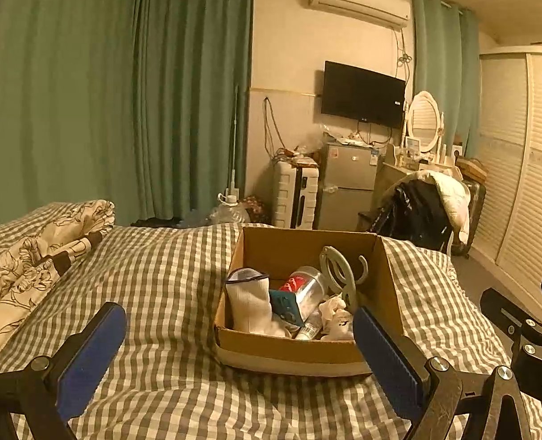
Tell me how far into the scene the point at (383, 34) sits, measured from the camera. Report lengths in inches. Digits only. 72.4
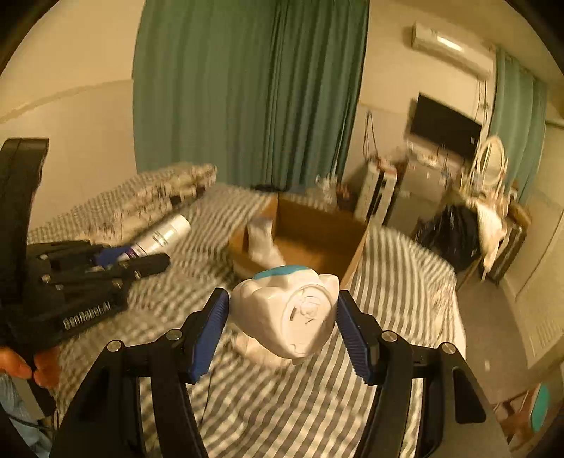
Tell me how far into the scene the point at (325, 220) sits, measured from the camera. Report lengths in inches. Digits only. 18.5
